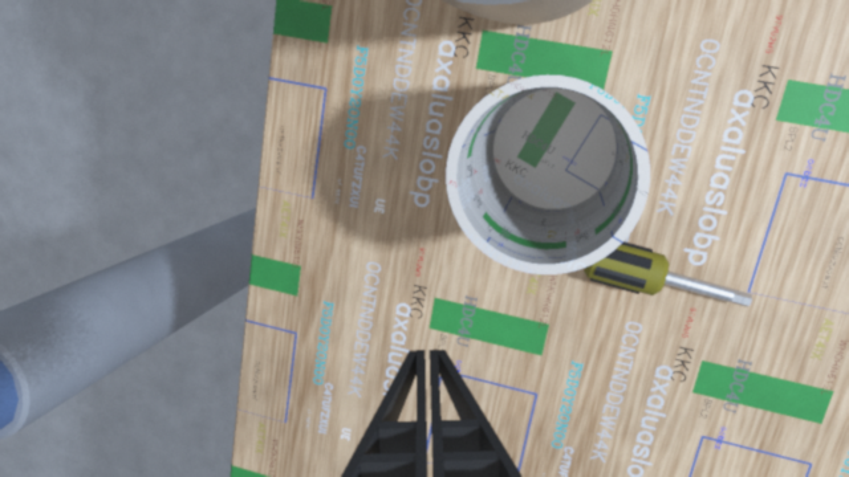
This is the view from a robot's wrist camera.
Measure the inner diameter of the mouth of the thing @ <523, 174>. 72 mm
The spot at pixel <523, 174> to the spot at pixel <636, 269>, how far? 82 mm
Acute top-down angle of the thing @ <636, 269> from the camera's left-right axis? 13°
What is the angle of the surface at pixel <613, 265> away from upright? 82°
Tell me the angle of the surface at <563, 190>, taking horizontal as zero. 0°
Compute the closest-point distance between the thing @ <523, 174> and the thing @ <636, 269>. 16 mm
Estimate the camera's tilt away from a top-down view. 19°
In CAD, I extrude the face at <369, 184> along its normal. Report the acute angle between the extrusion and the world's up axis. 0°
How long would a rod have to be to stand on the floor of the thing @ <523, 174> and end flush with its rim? 111 mm
